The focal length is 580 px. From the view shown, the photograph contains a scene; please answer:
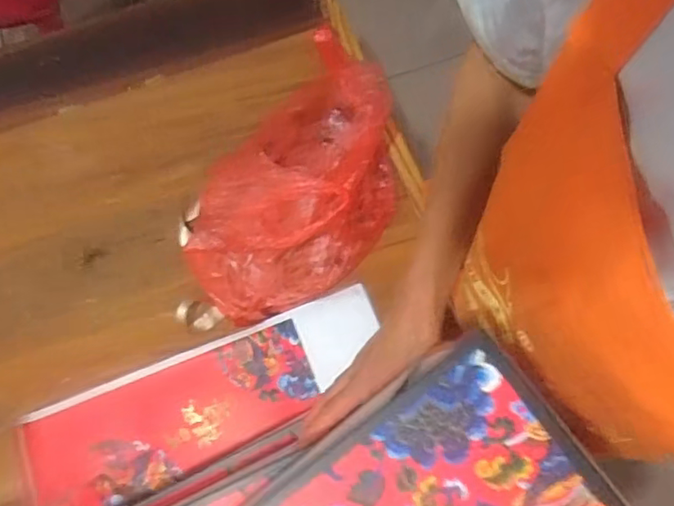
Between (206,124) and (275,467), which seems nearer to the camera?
(275,467)

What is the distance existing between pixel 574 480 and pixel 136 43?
2.752 feet

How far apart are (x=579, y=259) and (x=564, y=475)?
0.307 ft

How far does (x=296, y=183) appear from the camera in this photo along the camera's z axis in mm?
640

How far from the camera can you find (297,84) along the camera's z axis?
2.541 ft

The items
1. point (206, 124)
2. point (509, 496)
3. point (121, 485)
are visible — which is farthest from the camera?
point (206, 124)

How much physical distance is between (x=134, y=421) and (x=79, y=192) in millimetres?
292

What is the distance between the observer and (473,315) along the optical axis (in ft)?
1.549

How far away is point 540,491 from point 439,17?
5.279 ft

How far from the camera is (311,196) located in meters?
0.636

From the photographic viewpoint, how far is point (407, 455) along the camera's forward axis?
24.3 cm

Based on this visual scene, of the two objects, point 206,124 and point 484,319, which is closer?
point 484,319

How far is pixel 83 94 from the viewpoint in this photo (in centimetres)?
78.9

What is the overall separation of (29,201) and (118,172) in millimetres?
115

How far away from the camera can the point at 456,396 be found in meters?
0.248

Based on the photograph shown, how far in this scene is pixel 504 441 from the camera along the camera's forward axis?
0.804ft

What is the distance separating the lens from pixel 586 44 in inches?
8.51

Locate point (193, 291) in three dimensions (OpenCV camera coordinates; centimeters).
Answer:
(-17.2, 4.6, 69.2)

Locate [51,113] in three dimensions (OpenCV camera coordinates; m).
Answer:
(-0.378, -0.185, 0.767)

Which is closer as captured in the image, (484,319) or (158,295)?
(484,319)

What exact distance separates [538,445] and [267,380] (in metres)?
0.464

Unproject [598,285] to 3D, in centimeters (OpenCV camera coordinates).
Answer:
(11.7, 1.4, 26.0)

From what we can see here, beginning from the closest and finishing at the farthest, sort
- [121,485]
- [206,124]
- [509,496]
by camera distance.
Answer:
1. [509,496]
2. [121,485]
3. [206,124]
